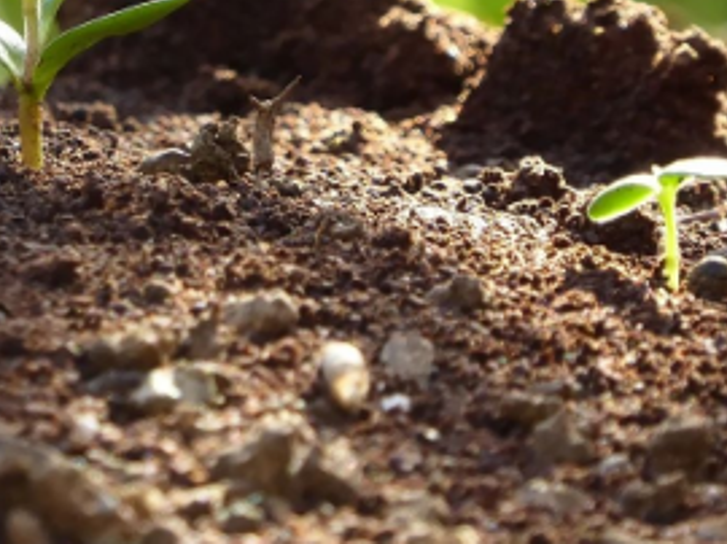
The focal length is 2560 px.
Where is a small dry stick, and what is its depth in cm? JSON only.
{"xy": [267, 127], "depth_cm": 35.3}
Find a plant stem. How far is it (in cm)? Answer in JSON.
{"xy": [671, 232], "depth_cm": 32.8}
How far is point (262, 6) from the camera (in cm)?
42.5
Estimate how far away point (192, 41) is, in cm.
42.6
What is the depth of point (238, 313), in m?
0.300
